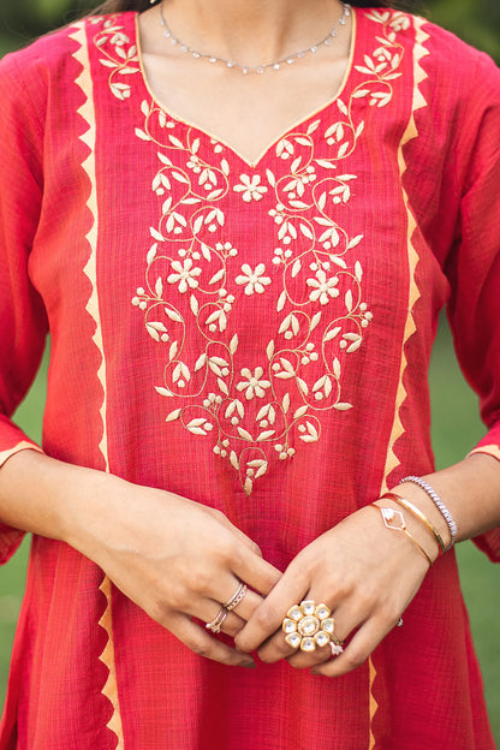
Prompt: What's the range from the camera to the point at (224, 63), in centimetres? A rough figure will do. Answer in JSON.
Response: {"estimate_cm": 108}

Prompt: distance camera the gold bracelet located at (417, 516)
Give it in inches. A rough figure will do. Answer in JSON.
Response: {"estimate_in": 39}

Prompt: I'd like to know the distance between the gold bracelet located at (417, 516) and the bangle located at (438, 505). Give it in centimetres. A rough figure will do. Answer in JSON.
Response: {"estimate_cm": 2}

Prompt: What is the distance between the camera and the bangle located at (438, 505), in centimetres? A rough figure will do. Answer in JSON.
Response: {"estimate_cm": 101}

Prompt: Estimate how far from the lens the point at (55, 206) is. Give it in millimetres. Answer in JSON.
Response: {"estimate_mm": 1035}

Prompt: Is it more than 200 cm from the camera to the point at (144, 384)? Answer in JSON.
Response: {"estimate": false}

